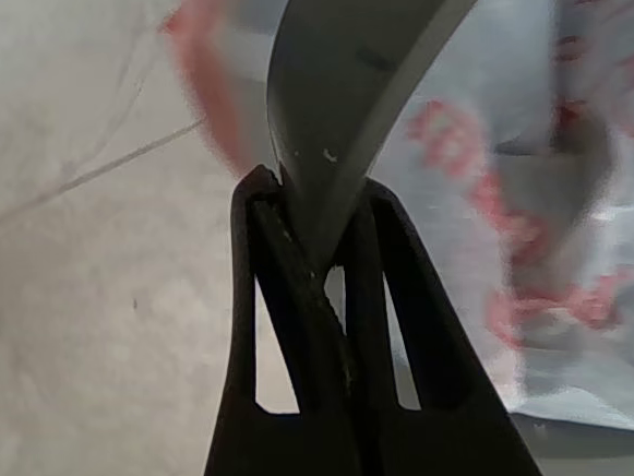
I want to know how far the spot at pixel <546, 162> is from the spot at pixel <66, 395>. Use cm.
I'd say 45.2 centimetres.
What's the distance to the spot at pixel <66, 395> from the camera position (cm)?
Looks like 55.2 centimetres.
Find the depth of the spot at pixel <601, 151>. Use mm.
It's about 208 millimetres away.
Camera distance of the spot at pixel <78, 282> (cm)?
The depth is 48.9 centimetres.
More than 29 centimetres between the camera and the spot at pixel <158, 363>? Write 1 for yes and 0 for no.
1
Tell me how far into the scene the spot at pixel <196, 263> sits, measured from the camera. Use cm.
That's 50.0 centimetres.
